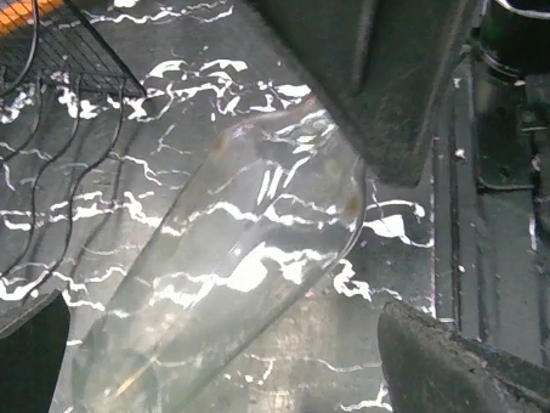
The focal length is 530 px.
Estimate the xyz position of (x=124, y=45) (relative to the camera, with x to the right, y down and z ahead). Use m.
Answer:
(-0.124, -0.132, 0.430)

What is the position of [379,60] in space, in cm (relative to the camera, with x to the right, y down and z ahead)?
(2.7, -3.9, 14.6)

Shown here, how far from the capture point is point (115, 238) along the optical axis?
1.190ft

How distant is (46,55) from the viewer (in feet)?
1.465

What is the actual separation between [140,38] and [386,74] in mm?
331

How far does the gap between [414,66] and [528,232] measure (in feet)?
0.656

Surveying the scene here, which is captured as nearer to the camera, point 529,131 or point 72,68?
point 529,131

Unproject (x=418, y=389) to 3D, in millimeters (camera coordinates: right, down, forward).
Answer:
(32, 41, 119)

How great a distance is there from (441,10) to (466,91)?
0.227 m

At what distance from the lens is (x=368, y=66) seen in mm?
147

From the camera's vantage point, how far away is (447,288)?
0.304 meters

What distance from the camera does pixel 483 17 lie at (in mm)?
329

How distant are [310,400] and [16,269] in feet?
0.769

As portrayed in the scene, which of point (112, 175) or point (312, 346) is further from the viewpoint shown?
point (112, 175)

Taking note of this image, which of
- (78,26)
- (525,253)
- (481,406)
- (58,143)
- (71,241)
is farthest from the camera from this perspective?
(78,26)

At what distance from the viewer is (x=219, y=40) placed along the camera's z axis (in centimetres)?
40.9

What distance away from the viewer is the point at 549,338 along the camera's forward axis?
28.3 cm

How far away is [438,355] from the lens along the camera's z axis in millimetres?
108

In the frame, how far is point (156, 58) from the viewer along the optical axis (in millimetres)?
417

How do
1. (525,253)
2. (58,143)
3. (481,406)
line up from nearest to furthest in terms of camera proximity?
(481,406)
(525,253)
(58,143)

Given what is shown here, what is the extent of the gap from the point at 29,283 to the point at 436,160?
290 mm

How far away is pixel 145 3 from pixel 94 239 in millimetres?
209

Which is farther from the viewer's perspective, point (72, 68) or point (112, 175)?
point (72, 68)
